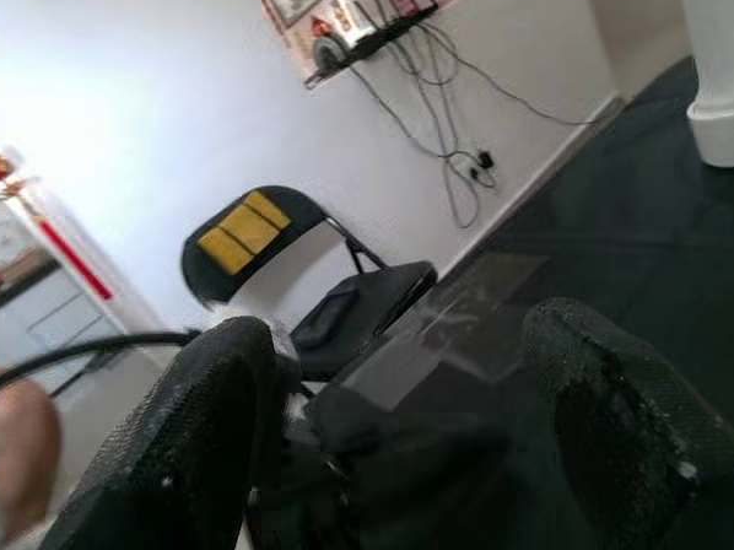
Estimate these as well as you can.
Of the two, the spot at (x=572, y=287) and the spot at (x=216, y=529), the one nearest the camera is the spot at (x=216, y=529).
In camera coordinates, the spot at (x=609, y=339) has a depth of 7.8 cm.
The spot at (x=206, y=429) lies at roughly 6.8 cm from the camera.
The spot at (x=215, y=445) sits 7.0 cm from the camera.
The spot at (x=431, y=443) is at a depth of 29.5 cm.
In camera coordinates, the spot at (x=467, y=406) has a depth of 31.3 cm.
